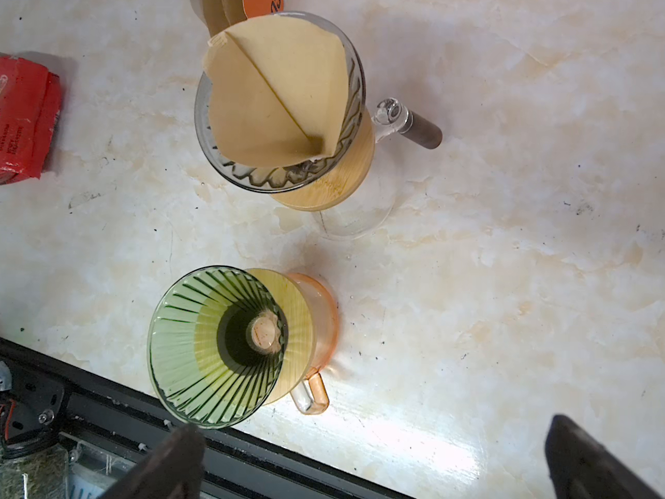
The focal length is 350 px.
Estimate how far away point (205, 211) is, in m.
0.409
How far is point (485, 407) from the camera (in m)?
0.334
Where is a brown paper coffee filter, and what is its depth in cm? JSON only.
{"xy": [275, 61], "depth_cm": 22.8}
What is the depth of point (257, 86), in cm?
23.2
